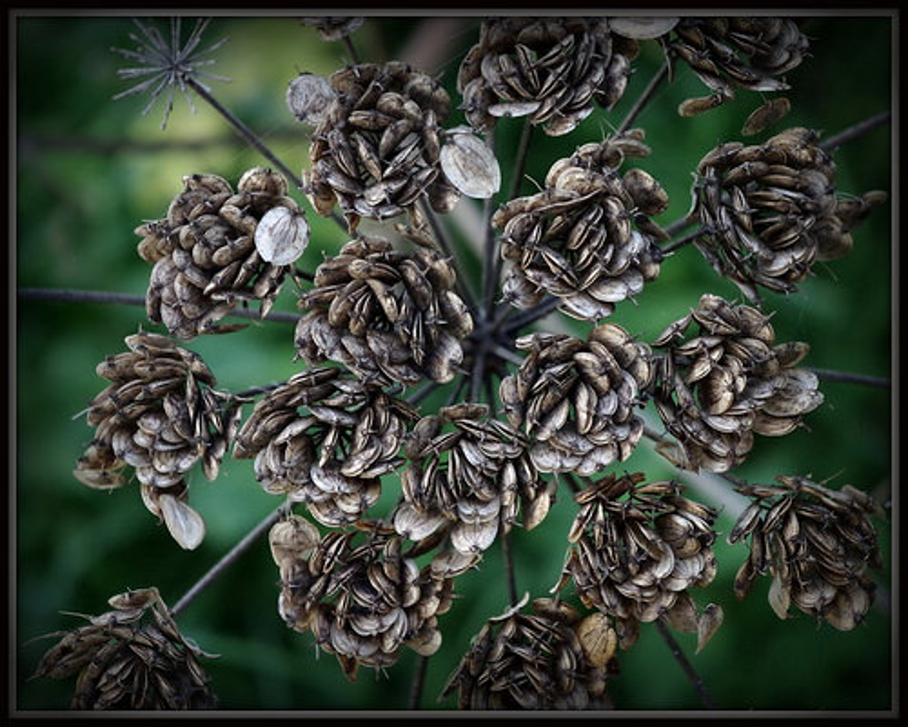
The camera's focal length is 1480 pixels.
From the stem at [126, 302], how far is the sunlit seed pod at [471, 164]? 0.049 m
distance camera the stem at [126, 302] 0.186 m
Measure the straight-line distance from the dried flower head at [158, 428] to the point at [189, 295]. 0.017 m
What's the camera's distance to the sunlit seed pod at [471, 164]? 0.168 m
